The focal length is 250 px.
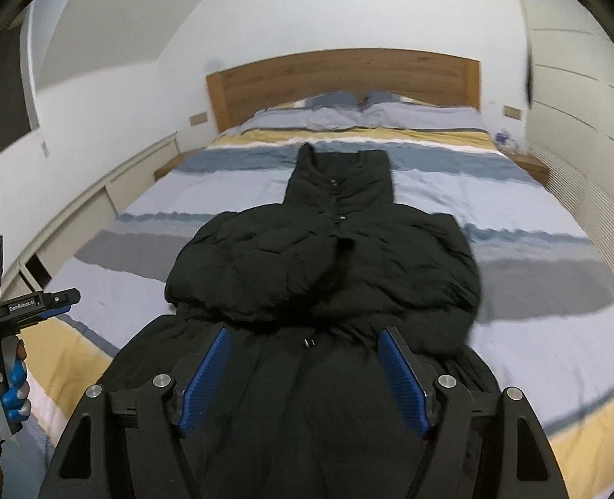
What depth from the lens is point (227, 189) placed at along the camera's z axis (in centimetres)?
79.8

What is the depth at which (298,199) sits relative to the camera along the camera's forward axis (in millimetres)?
581

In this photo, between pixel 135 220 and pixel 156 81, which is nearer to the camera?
pixel 135 220

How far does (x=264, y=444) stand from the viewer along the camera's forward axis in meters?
0.17

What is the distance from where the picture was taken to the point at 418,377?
0.07m

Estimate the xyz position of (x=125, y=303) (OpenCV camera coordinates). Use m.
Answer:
(-0.384, 0.108, 0.426)

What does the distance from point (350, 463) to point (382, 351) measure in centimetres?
14.9

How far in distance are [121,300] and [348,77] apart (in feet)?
5.28

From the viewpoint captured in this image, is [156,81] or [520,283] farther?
[156,81]

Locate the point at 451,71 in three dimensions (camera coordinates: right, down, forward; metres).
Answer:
(0.898, -1.129, 1.097)

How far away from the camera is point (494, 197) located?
1.894 ft

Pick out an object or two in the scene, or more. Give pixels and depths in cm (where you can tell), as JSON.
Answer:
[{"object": "large black puffer coat", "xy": [331, 279], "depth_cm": 29.4}, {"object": "wooden headboard", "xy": [340, 81], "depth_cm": 132.8}, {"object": "striped bed", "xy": [545, 245]}]

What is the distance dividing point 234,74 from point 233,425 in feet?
6.13

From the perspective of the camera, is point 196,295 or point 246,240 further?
point 246,240

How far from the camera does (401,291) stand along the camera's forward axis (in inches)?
11.62

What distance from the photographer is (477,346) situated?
27.7 centimetres

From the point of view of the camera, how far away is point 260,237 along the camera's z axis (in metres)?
0.37

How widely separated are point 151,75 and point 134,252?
66.51 inches
